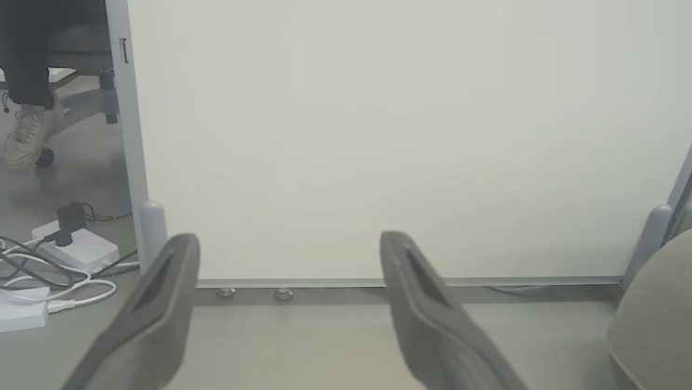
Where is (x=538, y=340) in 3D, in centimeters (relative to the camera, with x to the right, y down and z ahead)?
(34.8, 26.5, 87.7)

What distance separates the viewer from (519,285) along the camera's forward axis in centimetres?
101.8

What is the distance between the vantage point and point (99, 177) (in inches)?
54.42

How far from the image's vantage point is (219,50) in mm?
639

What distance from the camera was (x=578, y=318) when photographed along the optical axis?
3.091ft

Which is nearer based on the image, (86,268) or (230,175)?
(230,175)

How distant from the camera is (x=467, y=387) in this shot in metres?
0.067

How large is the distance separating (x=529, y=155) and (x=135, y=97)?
25.60 inches

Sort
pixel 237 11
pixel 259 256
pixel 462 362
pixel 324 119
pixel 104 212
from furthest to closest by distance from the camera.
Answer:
pixel 104 212
pixel 259 256
pixel 324 119
pixel 237 11
pixel 462 362

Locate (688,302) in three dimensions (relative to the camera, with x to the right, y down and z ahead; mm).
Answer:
(412, 129, 588)

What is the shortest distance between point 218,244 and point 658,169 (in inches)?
31.72

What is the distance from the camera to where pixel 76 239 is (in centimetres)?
100.6

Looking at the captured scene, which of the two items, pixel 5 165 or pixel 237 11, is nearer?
pixel 237 11

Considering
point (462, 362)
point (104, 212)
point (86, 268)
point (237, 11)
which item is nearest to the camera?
point (462, 362)

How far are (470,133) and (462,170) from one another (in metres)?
0.068

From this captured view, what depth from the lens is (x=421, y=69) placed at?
27.86 inches

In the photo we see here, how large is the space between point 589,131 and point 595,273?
1.066ft

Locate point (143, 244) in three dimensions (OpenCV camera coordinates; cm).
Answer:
(-35.9, 9.0, 77.9)

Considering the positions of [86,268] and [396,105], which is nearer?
[396,105]

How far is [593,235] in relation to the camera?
3.043 feet

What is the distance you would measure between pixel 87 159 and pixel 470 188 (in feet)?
4.258

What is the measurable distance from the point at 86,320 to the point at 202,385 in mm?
280

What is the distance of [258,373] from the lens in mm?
737
